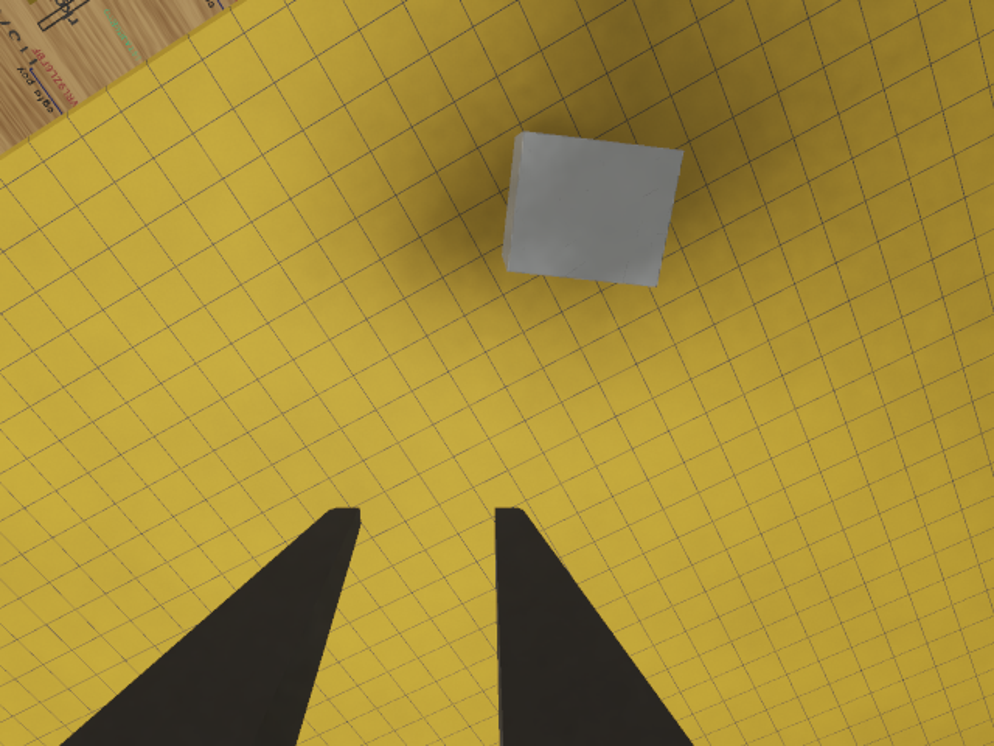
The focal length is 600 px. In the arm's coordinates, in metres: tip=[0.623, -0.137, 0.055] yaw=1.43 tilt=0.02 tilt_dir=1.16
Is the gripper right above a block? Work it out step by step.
Block: at (589, 209)
Where the gripper would land: (450, 341)
Error right in the picture ≈ 0.041 m
Error up in the picture ≈ 0.048 m
Picture right, in the arm's axes = (cos(yaw), sin(yaw)) = (cos(1.43), sin(1.43)) = (0.140, 0.990)
Picture up, in the arm's axes = (-sin(yaw), cos(yaw)) = (-0.990, 0.140)
Move = error right * picture right + error up * picture up = 0.041 * (0.140, 0.990) + 0.048 * (-0.990, 0.140) = (-0.042, 0.047) m
Goal = tip + move = (0.623, -0.137) + (-0.042, 0.047) = (0.581, -0.090) m
Length of the move = sqrt((-0.042)^2 + 0.047^2) = 0.063 m
Lined up (within 0.02 m)? 0.063 >= 0.02, so no
